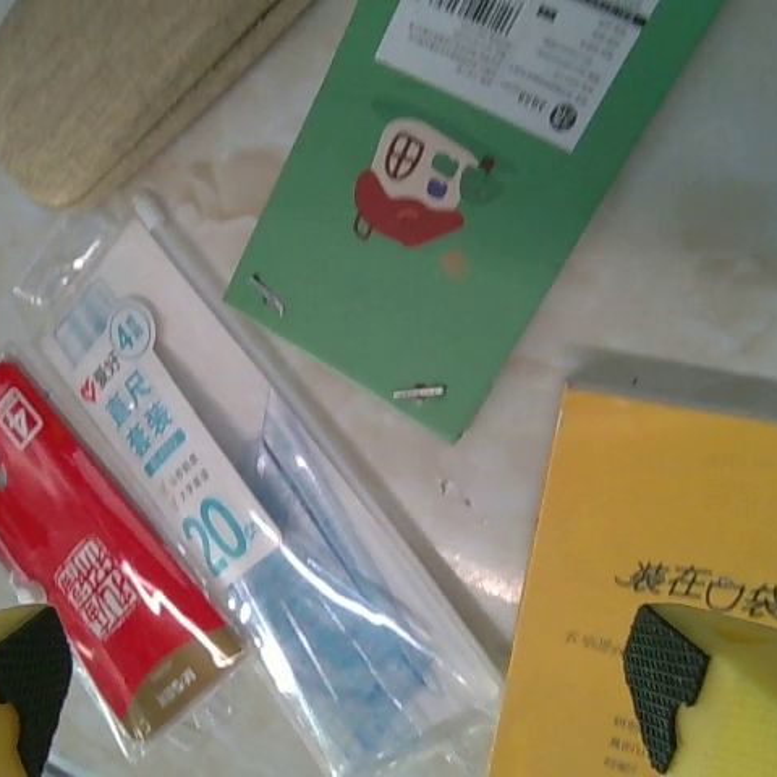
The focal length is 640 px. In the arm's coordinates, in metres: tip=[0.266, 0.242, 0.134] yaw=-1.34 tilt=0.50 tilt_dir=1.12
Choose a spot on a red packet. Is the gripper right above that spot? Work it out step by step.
Red packet: pixel (50, 513)
Where the gripper would land: (495, 455)
Error right in the picture: about -0.186 m
Error up in the picture: about -0.040 m
Picture right, in the arm's axes = (cos(yaw), sin(yaw)) = (cos(-1.34), sin(-1.34)) = (0.229, -0.973)
Picture up, in the arm's axes = (-sin(yaw), cos(yaw)) = (0.973, 0.229)
Move = error right * picture right + error up * picture up = -0.186 * (0.229, -0.973) + (-0.040) * (0.973, 0.229) = (-0.082, 0.172) m
New position = tip + move = (0.266, 0.242) + (-0.082, 0.172) = (0.184, 0.414) m
Distance to move = sqrt((-0.082)^2 + 0.172^2) = 0.191 m
Lined up (within 0.02 m)? 0.191 >= 0.02, so no
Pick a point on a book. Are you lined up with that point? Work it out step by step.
Book: pixel (471, 128)
Where the gripper would land: (495, 455)
Error right in the picture: about -0.006 m
Error up in the picture: about 0.097 m
Picture right, in the arm's axes = (cos(yaw), sin(yaw)) = (cos(-1.34), sin(-1.34)) = (0.229, -0.973)
Picture up, in the arm's axes = (-sin(yaw), cos(yaw)) = (0.973, 0.229)
Move = error right * picture right + error up * picture up = -0.006 * (0.229, -0.973) + 0.097 * (0.973, 0.229) = (0.093, 0.028) m
New position = tip + move = (0.266, 0.242) + (0.093, 0.028) = (0.359, 0.270) m
Distance to move = sqrt(0.093^2 + 0.028^2) = 0.097 m
Lined up (within 0.02 m)? 0.097 >= 0.02, so no
